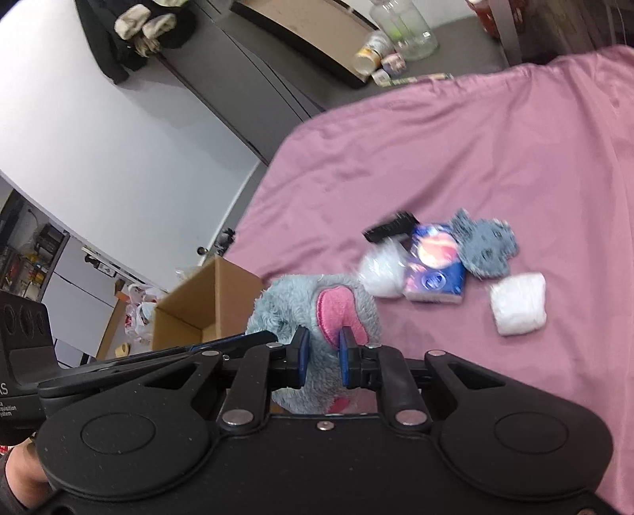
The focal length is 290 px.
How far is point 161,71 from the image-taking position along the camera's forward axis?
113.9cm

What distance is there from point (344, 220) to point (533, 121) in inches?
11.42

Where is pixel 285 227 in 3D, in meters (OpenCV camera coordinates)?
(-0.063, -0.055, 0.463)

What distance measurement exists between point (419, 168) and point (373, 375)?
32.7cm

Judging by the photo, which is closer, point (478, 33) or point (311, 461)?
point (311, 461)

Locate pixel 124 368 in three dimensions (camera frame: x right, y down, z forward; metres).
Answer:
(-0.089, 0.047, 0.102)

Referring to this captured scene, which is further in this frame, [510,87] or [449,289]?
[510,87]

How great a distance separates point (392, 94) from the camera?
0.456 meters

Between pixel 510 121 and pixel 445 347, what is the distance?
0.949 ft

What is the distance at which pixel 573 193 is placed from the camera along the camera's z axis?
8.31 inches

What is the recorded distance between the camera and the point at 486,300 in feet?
0.753

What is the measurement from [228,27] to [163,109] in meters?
0.923

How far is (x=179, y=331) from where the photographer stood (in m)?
0.415

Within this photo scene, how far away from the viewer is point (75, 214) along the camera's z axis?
3.079ft

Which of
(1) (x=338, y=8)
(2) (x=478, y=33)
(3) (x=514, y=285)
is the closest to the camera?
(3) (x=514, y=285)

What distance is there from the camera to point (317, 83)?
657 millimetres

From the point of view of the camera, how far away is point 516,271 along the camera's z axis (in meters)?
0.224

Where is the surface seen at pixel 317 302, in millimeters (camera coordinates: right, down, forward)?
(-4, 21, 150)

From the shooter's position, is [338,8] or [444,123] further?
[338,8]

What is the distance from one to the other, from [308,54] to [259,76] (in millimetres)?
647

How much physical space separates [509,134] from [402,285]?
234 mm

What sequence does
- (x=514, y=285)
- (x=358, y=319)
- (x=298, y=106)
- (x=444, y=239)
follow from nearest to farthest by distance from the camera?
(x=358, y=319) → (x=514, y=285) → (x=444, y=239) → (x=298, y=106)

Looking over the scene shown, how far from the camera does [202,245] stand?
146.5 centimetres
